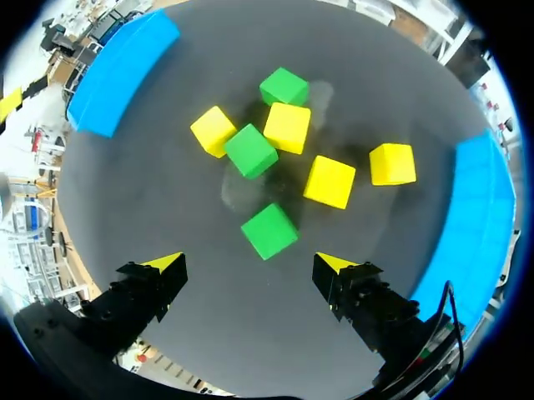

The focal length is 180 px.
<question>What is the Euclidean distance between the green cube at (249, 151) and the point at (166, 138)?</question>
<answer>115 millimeters</answer>
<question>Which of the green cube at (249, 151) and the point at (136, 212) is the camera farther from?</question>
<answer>the point at (136, 212)</answer>
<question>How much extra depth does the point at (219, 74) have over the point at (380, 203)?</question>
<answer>38 millimeters</answer>
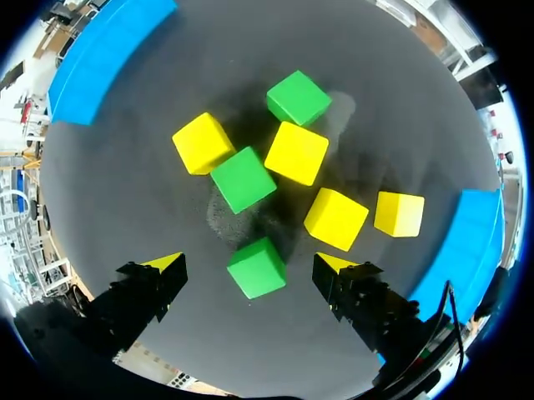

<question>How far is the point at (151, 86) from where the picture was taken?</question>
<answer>132 millimeters</answer>
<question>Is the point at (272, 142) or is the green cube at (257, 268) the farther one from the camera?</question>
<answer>the point at (272, 142)</answer>
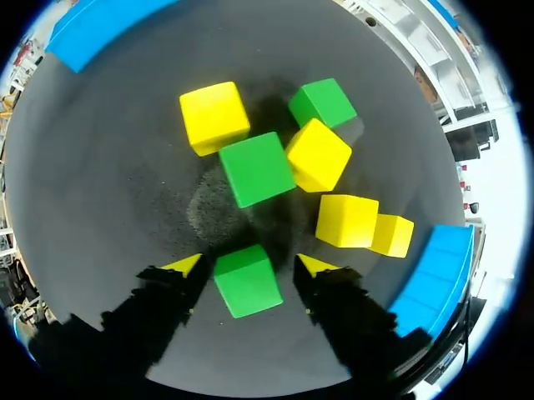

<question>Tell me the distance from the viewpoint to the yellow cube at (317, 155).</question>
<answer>81 millimeters</answer>
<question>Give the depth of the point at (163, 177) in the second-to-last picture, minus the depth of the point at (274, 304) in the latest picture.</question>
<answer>60 millimeters</answer>
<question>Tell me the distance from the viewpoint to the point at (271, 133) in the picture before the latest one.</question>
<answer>122 millimeters</answer>
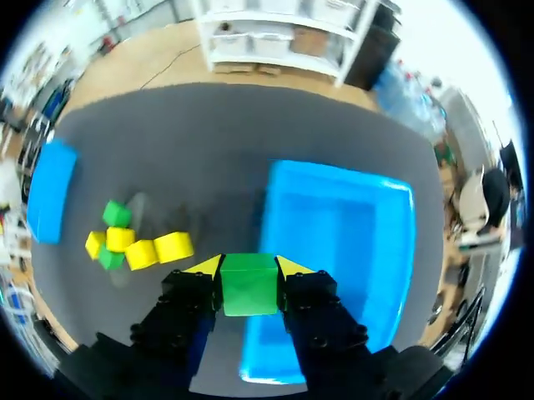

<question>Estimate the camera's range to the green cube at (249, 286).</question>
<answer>105 millimeters</answer>
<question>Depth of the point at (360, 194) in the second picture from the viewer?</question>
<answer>116 millimeters</answer>
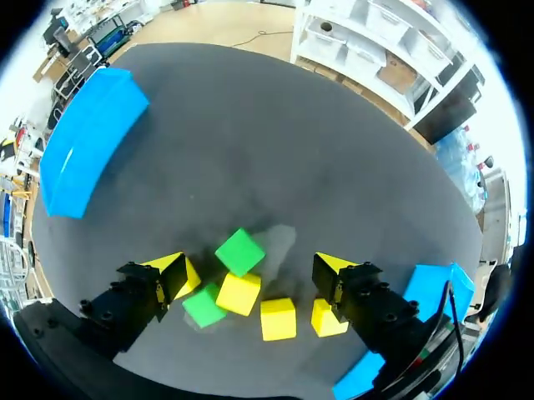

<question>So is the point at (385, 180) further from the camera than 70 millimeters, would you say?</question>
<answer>yes</answer>
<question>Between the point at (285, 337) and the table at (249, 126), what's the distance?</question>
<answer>217 millimeters</answer>
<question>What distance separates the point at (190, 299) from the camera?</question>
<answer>127 millimeters</answer>
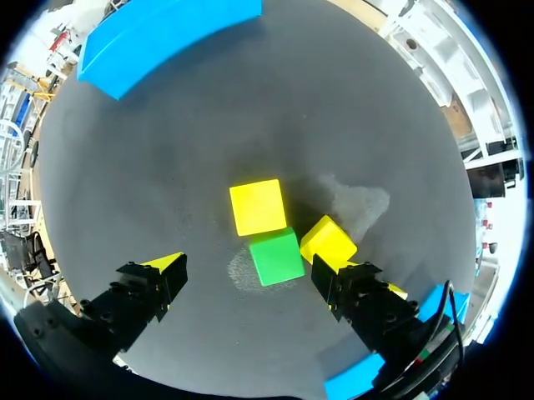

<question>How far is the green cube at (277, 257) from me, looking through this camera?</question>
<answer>98 millimeters</answer>
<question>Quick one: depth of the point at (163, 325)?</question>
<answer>130 millimeters</answer>
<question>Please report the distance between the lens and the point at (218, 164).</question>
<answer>130 millimeters</answer>
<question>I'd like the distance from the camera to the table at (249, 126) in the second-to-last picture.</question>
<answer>188 millimeters</answer>
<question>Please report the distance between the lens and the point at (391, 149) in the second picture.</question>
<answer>108 millimeters</answer>
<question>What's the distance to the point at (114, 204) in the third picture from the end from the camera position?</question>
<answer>196 millimeters</answer>
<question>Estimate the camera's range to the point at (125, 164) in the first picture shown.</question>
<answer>189 millimeters</answer>
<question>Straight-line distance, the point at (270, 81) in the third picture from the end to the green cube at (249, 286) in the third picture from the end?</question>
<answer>1411 millimeters</answer>
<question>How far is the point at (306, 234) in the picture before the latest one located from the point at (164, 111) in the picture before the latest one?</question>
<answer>234 millimeters</answer>
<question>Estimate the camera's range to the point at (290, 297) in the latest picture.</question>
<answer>124 millimeters</answer>
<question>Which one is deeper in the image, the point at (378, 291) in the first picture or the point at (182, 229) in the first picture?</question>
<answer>the point at (182, 229) in the first picture</answer>
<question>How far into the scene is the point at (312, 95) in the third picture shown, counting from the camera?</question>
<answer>84 millimeters</answer>
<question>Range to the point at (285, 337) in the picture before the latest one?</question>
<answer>114 millimeters</answer>
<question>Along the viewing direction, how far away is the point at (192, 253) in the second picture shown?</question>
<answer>140 millimeters</answer>
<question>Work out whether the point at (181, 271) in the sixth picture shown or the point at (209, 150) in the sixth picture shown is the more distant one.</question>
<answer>the point at (209, 150) in the sixth picture shown</answer>
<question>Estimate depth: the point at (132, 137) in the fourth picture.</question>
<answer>249 millimeters</answer>
